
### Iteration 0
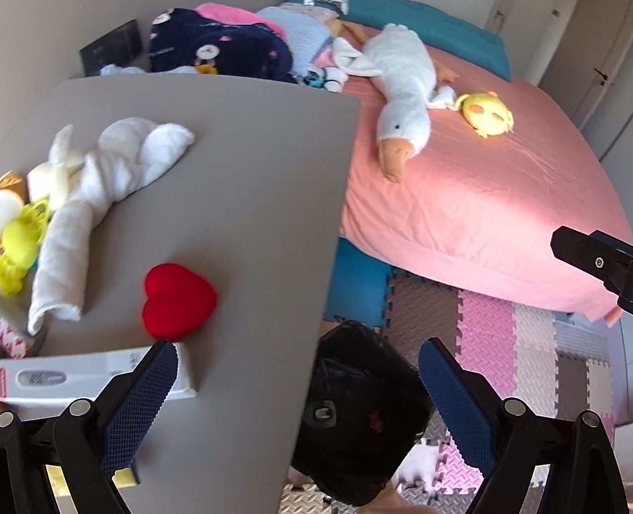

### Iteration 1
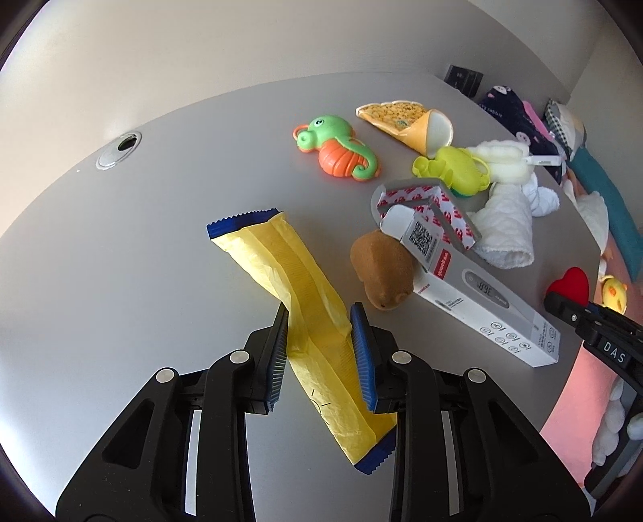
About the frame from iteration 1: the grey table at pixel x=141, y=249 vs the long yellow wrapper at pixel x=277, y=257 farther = the grey table
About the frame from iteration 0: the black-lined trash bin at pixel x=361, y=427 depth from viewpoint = 77.0 centimeters

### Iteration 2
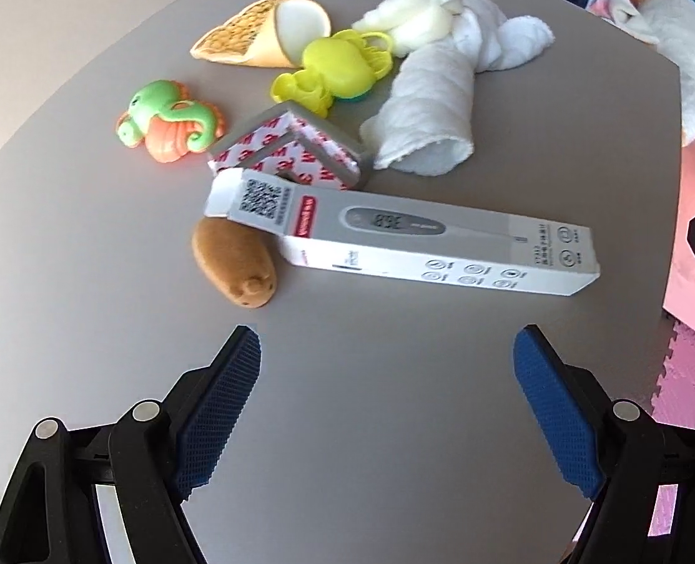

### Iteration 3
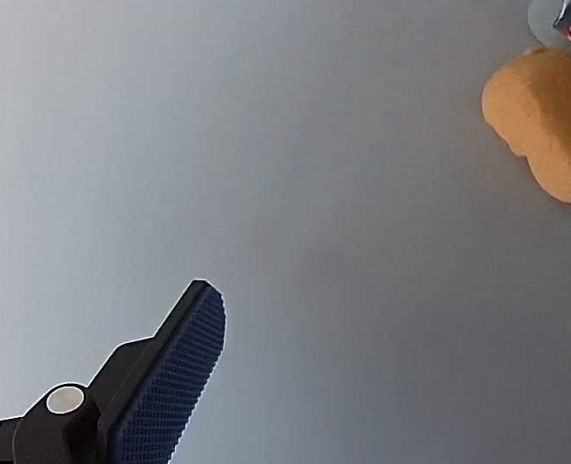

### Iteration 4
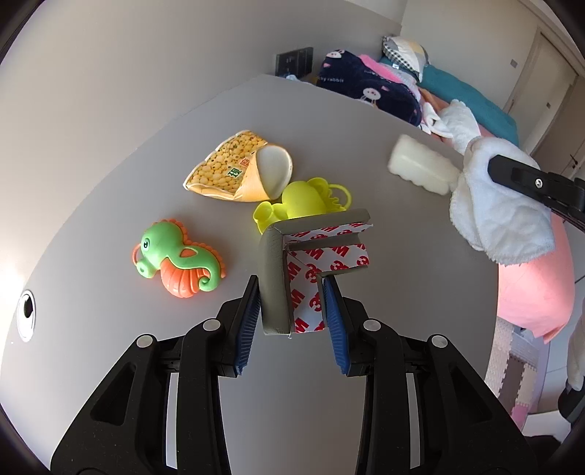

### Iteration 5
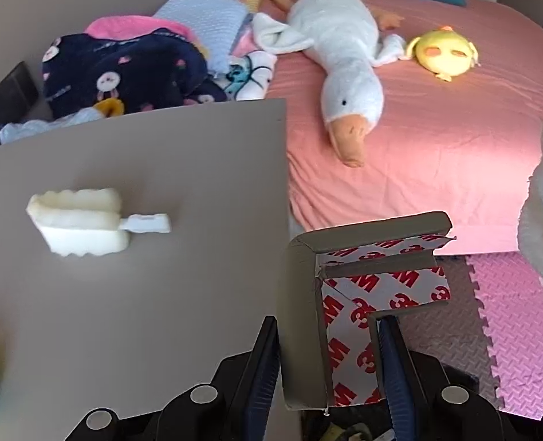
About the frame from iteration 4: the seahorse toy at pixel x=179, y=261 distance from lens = 14.4 centimeters
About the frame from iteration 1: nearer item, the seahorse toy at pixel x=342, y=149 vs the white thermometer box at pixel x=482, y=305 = the white thermometer box
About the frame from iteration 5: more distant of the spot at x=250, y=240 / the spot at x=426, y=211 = the spot at x=426, y=211
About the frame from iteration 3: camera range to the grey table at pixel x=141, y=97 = 17.3 centimeters
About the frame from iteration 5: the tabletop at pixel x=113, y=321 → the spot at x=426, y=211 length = 83.6 centimeters
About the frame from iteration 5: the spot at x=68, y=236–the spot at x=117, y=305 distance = 6.6 centimeters
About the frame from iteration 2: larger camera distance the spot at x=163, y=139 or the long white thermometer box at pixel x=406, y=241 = the spot at x=163, y=139
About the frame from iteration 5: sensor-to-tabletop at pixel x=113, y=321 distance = 21.6 centimeters
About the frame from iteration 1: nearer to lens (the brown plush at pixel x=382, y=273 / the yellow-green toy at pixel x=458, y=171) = the brown plush
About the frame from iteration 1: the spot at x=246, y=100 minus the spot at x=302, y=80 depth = -4.0 centimeters
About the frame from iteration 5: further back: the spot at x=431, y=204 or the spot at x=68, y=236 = the spot at x=431, y=204
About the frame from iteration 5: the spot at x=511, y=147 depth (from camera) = 74.5 centimeters
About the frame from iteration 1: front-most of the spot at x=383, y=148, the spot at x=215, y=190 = the spot at x=215, y=190
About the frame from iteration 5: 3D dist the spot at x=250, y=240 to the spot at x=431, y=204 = 74.3 centimeters
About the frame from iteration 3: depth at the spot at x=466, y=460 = 12.8 centimeters
